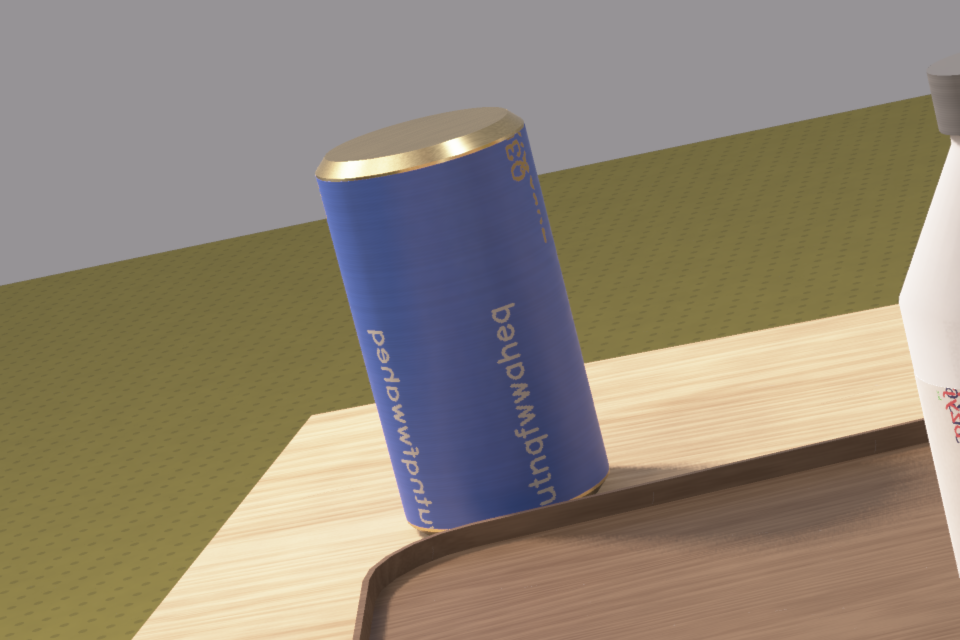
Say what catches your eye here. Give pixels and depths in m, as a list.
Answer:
- can (463,317): 0.930 m

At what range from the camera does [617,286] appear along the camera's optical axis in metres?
4.59

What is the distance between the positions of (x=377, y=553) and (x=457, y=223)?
111mm

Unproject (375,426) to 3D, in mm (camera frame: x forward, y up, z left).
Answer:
(1115, -38, 38)

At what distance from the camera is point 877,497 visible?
88.4 centimetres

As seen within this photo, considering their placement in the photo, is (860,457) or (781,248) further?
(781,248)

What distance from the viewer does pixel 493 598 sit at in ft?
2.89

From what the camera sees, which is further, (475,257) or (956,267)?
(475,257)

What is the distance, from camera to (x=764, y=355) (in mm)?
1077

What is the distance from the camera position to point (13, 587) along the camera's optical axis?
381.6cm

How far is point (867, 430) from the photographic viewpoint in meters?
0.96

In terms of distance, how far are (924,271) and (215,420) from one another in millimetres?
3777

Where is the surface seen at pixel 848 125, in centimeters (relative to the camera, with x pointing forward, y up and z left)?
(533.6, 33.4, -63.4)

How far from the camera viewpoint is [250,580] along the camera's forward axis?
3.177 feet

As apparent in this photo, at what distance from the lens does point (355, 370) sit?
14.701 ft

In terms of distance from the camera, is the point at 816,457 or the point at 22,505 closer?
the point at 816,457

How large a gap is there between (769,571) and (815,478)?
0.252ft

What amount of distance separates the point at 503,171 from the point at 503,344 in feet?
0.17
